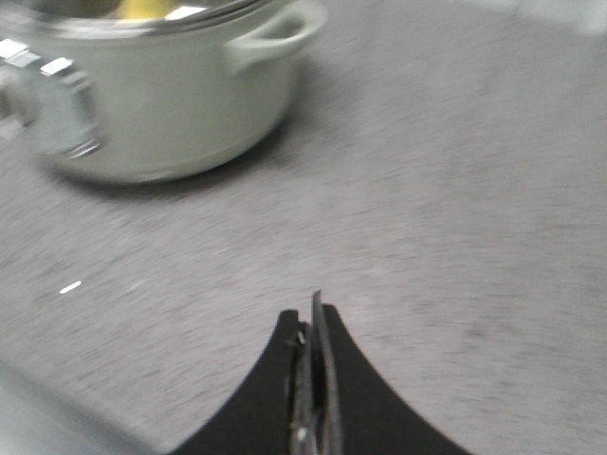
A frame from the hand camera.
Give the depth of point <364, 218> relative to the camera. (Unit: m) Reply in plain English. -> Relative to the camera, point <364, 218> sits at a depth of 0.375 metres.
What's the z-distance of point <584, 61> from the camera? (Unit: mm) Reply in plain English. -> From where the picture was taken, point <584, 61> is about 554 millimetres away.
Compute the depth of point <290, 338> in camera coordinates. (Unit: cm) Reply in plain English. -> In camera coordinates, point <290, 338> has a depth of 9.5 centimetres.
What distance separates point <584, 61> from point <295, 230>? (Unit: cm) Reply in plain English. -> Point <295, 230> lies at a distance from point <584, 61> of about 43.4 centimetres.
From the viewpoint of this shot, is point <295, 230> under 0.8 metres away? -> Yes.
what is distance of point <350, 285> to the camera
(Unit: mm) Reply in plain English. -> Seen from the camera, point <350, 285> lies at a depth of 331 millimetres.
